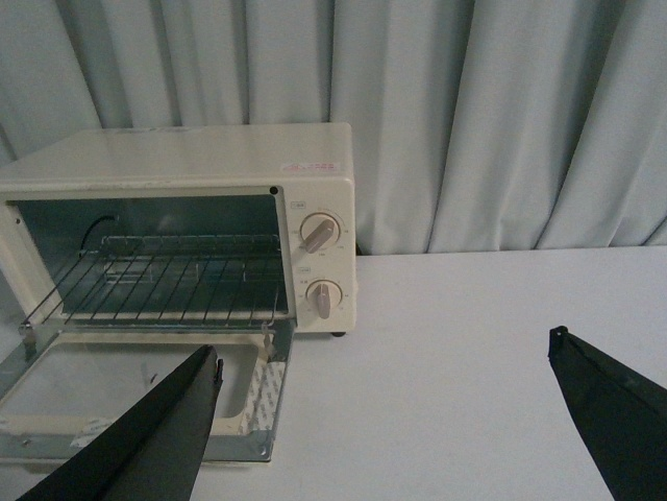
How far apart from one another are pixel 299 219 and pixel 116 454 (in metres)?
0.320

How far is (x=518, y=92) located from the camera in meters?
0.494

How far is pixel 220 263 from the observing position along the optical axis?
1.784ft

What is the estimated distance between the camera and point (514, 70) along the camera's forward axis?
47.9cm

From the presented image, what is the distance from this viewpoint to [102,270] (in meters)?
0.513

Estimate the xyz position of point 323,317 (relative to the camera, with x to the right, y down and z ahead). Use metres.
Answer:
(-0.011, 0.063, 0.423)

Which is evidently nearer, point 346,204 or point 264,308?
point 346,204

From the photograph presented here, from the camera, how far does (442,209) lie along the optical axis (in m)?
0.593

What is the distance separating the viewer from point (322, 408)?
40.3cm

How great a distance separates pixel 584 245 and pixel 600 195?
3.85 inches

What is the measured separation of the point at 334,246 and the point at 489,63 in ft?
0.946

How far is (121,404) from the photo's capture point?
408 mm

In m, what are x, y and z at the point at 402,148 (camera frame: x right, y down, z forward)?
(0.091, -0.141, 0.548)

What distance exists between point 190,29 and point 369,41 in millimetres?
204

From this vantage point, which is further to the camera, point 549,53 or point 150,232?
point 150,232

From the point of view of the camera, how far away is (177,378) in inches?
3.34
